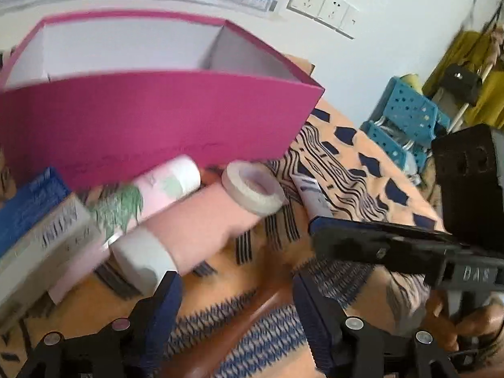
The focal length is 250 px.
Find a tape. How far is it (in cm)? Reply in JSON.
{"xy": [247, 191], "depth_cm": 19.9}
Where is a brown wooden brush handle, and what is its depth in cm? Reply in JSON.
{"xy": [184, 373], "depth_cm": 11.6}
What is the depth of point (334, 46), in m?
0.51
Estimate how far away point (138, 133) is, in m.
0.17
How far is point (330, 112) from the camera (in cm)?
48.6
